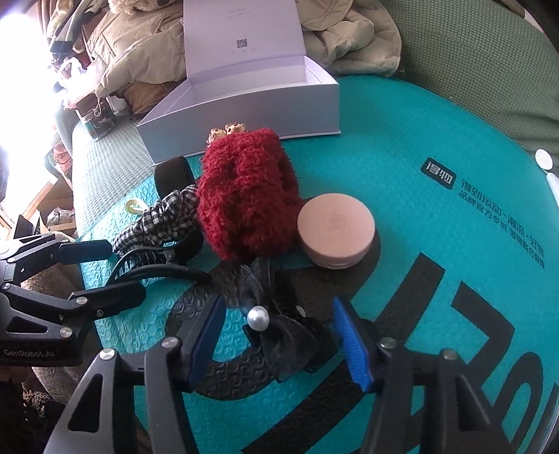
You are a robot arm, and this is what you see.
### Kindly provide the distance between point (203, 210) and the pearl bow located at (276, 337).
7.8 centimetres

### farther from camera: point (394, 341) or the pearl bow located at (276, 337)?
The pearl bow located at (276, 337)

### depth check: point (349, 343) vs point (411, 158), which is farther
Point (411, 158)

